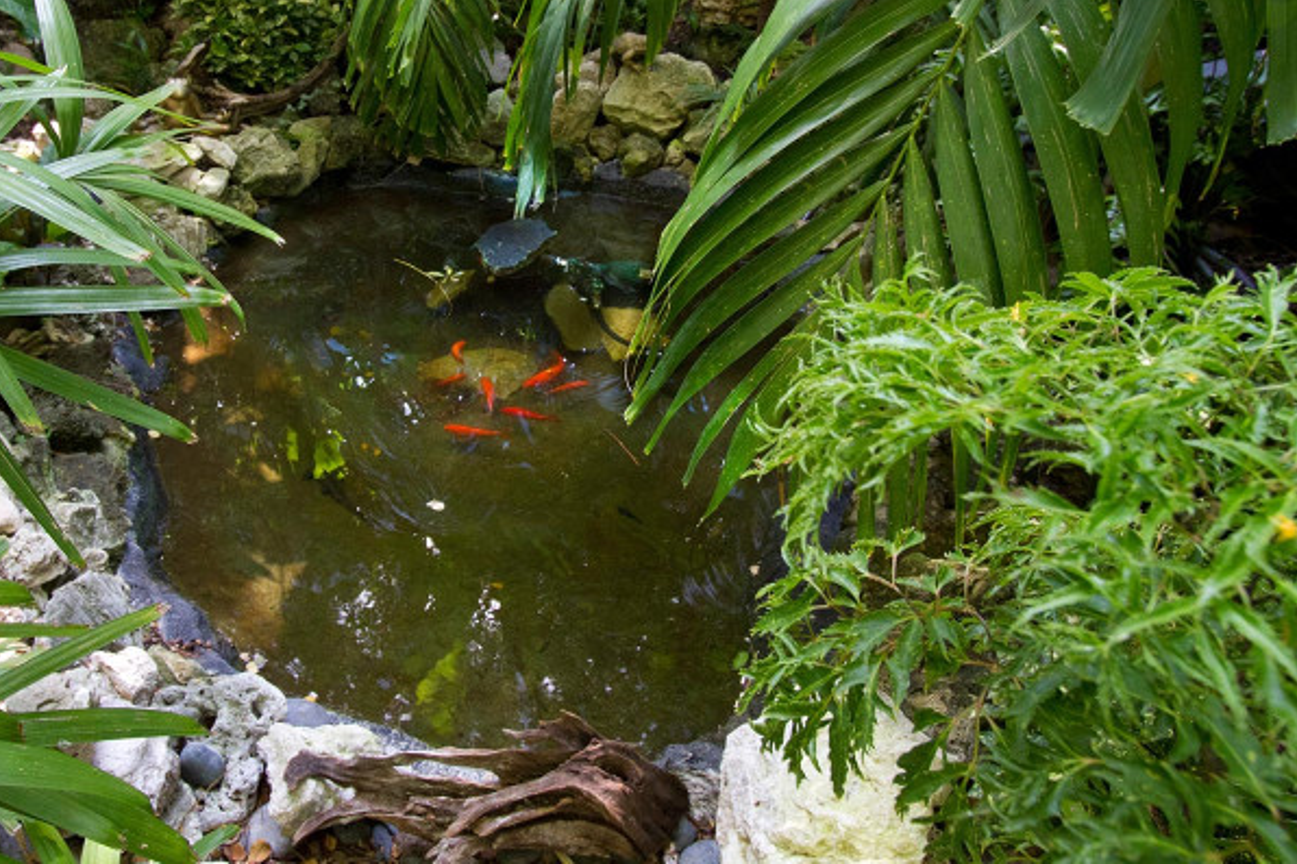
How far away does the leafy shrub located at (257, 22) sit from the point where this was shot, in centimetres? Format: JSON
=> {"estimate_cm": 432}
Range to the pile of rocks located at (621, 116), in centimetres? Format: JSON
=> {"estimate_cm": 442}
